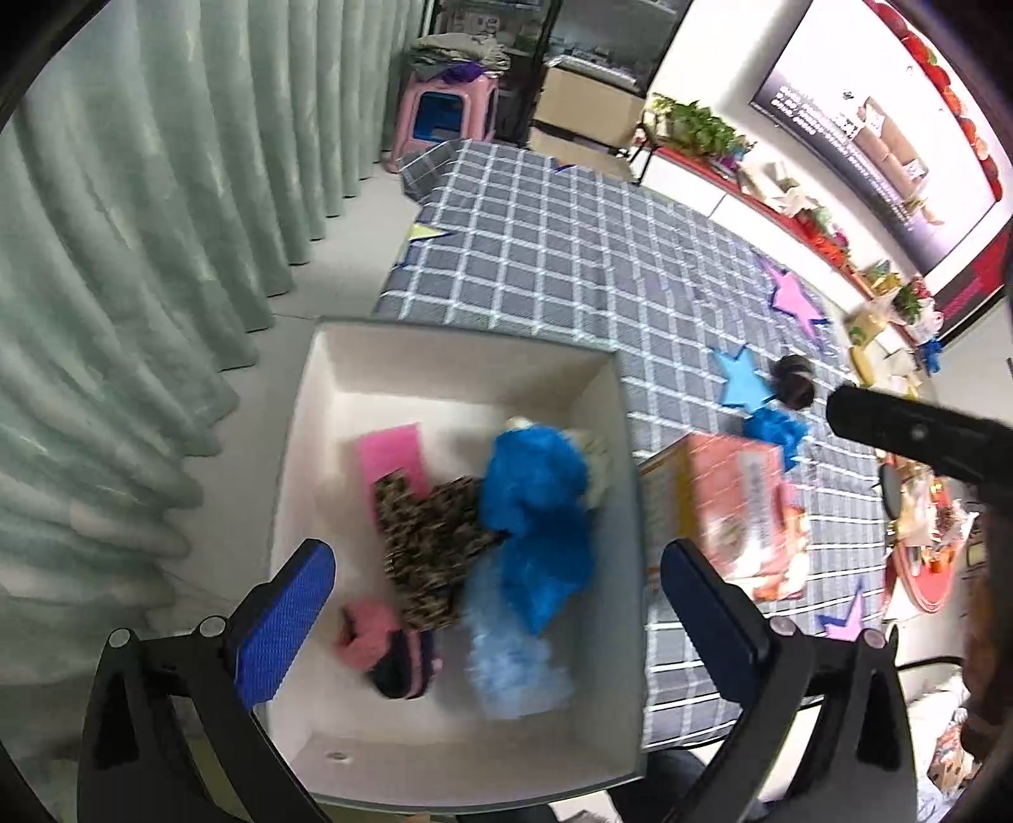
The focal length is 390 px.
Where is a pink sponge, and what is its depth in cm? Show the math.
Location: (390, 450)
Edges: (363, 477), (425, 463)
Apparent size = √((425 − 363)² + (477 − 463)²) = 64 px
Physical size ≈ 4.3 cm
Depth = focal length × physical size / apparent size = 390 × 4.3 / 64 = 26.2 cm
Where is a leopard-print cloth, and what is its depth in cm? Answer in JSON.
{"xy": [428, 545], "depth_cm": 22.1}
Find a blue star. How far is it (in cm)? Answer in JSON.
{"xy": [741, 377], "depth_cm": 40.2}
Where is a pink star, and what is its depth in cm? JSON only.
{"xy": [792, 298], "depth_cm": 51.9}
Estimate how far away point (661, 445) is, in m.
0.335
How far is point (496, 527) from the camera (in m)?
0.209
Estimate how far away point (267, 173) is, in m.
0.632
